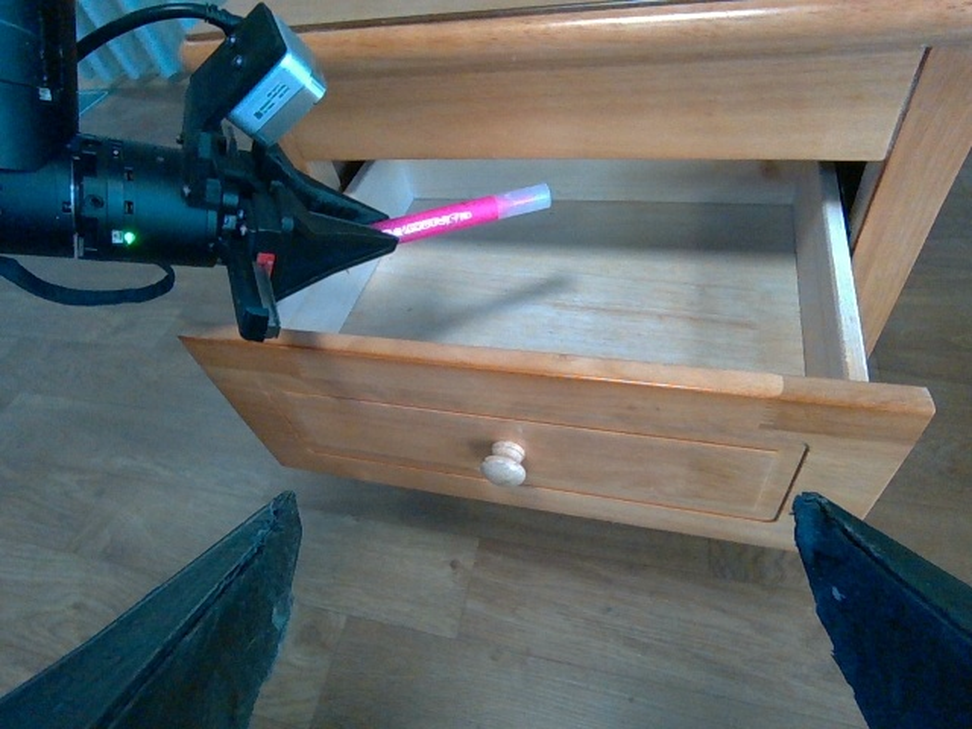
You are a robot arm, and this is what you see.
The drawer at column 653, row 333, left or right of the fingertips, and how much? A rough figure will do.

0.11 meters right.

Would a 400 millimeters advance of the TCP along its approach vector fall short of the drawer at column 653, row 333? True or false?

False.

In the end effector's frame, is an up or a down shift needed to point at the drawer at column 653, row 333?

Down.

